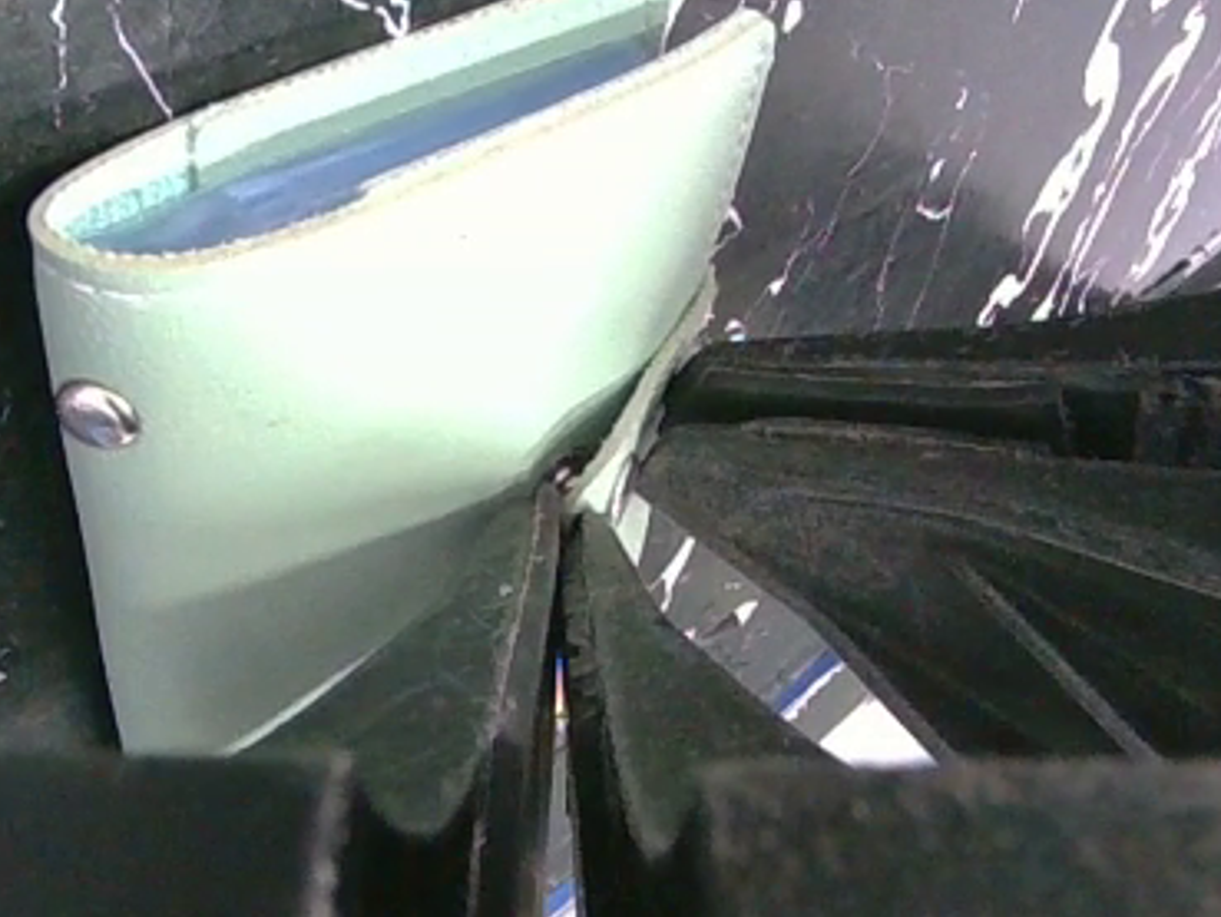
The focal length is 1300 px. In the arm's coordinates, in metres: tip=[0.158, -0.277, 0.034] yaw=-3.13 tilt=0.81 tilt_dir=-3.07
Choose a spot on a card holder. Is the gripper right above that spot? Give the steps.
Card holder: pixel (372, 289)
Spot straight below the gripper: (444, 438)
Gap right in the image ≈ -0.015 m
Gap up in the image ≈ 0.043 m
Image right, in the arm's axes = (cos(yaw), sin(yaw)) = (cos(-3.13), sin(-3.13)) = (-1.000, -0.012)
Image up, in the arm's axes = (-sin(yaw), cos(yaw)) = (0.012, -1.000)
Move = gap right × image right + gap up × image up = -0.015 × (-1.000, -0.012) + 0.043 × (0.012, -1.000) = (0.016, -0.043) m
New position = tip + move = (0.158, -0.277) + (0.016, -0.043) = (0.174, -0.320) m
Length of the move = √(0.016² + (-0.043)²) = 0.046 m
Lined up (within 0.02 m)? 0.046 ≥ 0.02, so no
